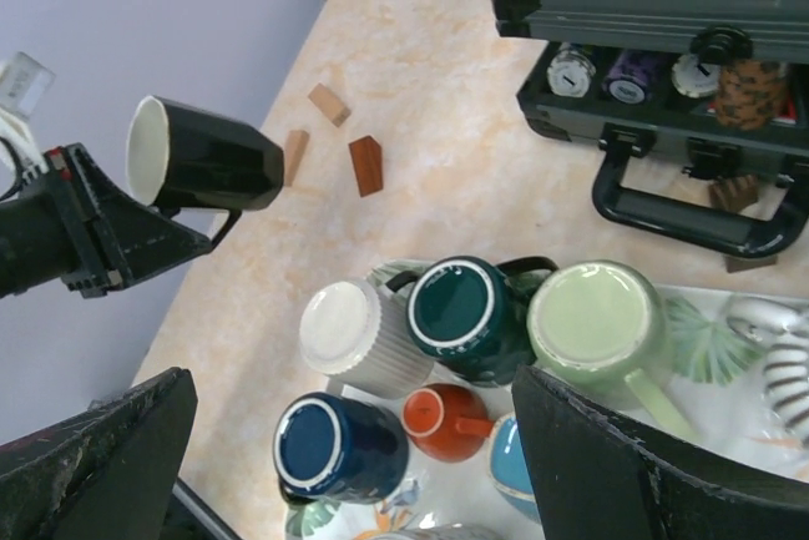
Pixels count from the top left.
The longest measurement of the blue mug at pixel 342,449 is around 11.4 cm.
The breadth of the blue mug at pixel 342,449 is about 7.8 cm.
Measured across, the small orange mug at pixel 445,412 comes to 7.0 cm.
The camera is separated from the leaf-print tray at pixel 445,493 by 44.2 cm.
